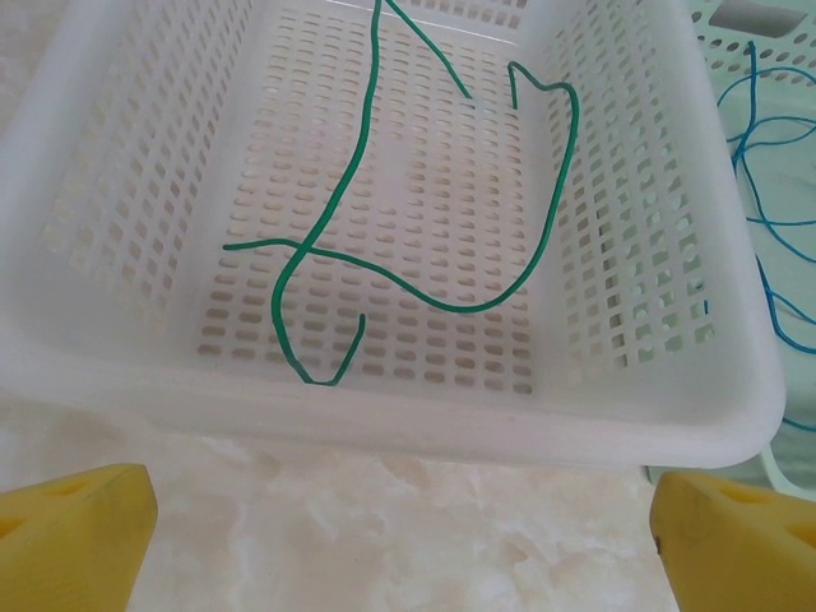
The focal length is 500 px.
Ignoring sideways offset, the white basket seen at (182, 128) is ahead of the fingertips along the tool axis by 18.7 cm.
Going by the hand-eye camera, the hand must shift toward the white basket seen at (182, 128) up.
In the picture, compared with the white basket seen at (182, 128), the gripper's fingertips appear lower.
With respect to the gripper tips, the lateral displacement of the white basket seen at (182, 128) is 10.8 cm left.
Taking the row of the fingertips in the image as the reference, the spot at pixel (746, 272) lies above it.
